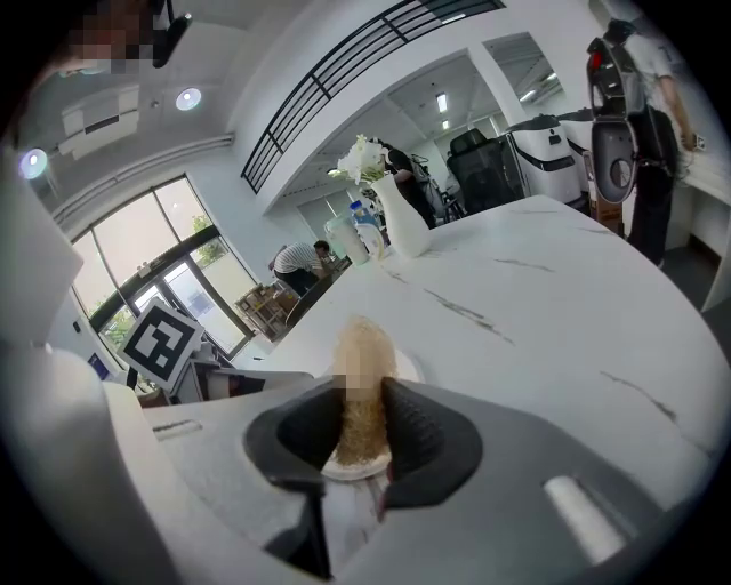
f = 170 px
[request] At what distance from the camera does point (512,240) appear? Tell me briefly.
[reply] Close to 26 centimeters.
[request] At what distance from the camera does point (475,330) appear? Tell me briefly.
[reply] Close to 17 centimeters.
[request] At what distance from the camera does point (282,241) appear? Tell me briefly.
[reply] Close to 417 centimeters.
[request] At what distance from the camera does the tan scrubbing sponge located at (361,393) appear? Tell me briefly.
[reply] Close to 9 centimeters.
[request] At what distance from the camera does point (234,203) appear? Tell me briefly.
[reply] Close to 332 centimeters.
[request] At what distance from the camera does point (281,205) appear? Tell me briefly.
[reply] Close to 423 centimeters.
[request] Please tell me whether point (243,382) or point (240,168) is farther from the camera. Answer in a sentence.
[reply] Point (240,168) is further away.
